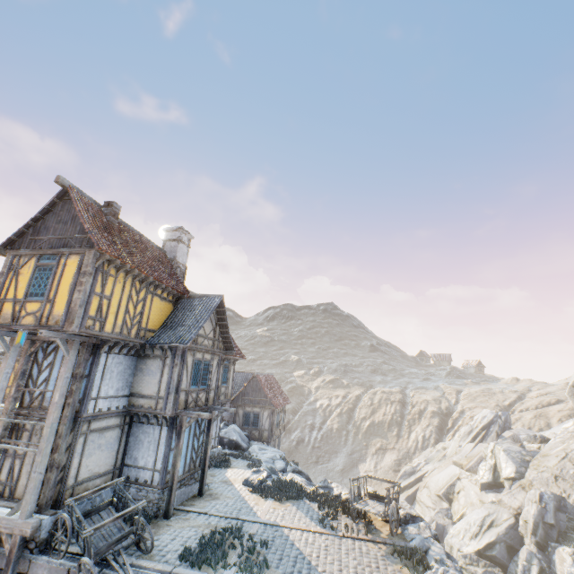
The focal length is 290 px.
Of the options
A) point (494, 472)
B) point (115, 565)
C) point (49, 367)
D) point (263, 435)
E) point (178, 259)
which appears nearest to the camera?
point (115, 565)

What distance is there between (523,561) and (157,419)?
2783 cm

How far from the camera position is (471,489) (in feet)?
98.6

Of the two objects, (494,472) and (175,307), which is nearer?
(175,307)

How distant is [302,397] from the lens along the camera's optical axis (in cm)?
6462

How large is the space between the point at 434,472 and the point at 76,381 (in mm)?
41672

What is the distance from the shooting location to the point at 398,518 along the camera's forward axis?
12.2 meters

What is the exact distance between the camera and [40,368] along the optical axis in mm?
11766

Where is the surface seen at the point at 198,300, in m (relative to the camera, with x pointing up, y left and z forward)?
(-0.77, 4.93, 16.00)

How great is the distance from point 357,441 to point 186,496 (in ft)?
138

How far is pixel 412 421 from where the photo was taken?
51.3 meters

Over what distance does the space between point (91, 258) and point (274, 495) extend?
13.9 m

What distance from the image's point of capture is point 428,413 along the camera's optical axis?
171ft

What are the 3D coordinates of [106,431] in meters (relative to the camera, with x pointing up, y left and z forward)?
(-6.06, 7.57, 12.02)

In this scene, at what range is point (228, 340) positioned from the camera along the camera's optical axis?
56.0 ft

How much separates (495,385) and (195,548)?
261 feet

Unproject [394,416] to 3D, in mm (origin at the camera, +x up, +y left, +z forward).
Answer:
(-24229, -20037, 53656)

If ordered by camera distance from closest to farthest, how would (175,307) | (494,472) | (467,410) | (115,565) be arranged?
1. (115,565)
2. (175,307)
3. (494,472)
4. (467,410)

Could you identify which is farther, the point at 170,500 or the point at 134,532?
the point at 170,500

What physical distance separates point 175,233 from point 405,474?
42.8m

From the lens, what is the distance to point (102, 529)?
31.3 ft

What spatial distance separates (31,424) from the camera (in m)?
11.1
